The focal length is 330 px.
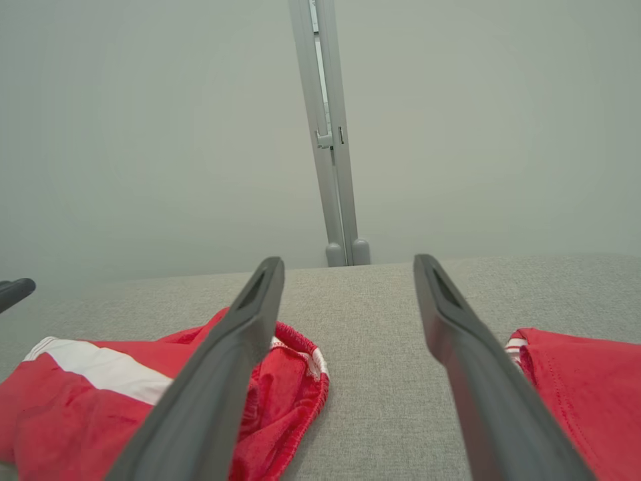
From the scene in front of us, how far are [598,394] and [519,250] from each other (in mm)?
477

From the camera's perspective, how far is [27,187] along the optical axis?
74.8cm

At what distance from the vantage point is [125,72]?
0.609 m

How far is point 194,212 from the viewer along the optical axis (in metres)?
0.728

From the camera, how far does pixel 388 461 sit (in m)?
0.213

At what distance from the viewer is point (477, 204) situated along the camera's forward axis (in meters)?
0.612

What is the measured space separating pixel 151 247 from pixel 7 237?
0.380 meters

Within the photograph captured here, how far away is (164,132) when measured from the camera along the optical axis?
65.8cm

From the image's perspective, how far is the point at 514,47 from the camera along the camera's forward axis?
504 mm

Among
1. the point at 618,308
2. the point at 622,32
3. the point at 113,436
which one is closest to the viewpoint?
the point at 113,436

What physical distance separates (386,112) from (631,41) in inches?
15.38

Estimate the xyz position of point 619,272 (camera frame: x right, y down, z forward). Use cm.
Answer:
(35.0, 3.8, 36.0)

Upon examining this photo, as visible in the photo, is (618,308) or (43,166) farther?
(43,166)

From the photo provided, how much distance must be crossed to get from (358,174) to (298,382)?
1.537ft

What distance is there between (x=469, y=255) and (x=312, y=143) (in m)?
0.383

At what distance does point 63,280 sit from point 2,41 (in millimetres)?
549

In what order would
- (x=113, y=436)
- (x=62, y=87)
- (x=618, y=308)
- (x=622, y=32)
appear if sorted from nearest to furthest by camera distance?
(x=113, y=436)
(x=618, y=308)
(x=622, y=32)
(x=62, y=87)

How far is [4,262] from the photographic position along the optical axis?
85.6cm

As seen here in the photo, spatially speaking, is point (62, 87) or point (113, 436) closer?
point (113, 436)

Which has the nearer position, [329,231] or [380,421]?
[380,421]

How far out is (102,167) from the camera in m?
0.706

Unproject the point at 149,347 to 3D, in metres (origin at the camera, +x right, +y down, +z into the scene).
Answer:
(-0.154, 0.097, 0.303)

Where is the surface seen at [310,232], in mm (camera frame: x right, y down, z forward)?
(-22, -16, 712)
